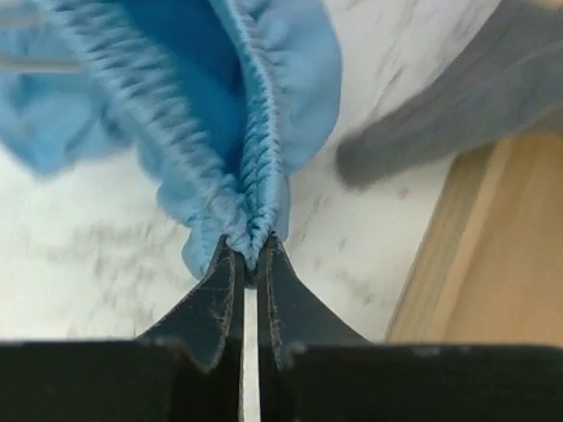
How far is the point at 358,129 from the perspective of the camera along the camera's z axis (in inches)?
17.47

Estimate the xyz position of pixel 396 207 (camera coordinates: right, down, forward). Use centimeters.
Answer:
(10.1, -0.4, 45.4)

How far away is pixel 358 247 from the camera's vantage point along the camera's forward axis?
442mm

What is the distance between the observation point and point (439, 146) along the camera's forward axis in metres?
0.342

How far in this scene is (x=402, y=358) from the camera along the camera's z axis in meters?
0.035

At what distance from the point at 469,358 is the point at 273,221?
0.347 ft

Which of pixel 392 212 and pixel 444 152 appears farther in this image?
pixel 392 212

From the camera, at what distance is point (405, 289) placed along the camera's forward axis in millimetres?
451

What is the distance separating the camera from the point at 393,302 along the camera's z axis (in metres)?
0.452

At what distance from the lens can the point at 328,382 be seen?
34 mm

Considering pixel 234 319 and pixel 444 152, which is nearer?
pixel 234 319

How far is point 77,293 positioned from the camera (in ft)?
1.224

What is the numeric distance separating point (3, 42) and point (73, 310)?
19.4 cm

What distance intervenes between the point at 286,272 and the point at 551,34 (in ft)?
1.324

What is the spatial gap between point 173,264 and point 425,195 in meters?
0.230

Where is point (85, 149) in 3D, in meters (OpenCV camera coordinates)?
(-0.143, -0.045, 0.366)

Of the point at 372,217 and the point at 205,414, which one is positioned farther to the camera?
the point at 372,217
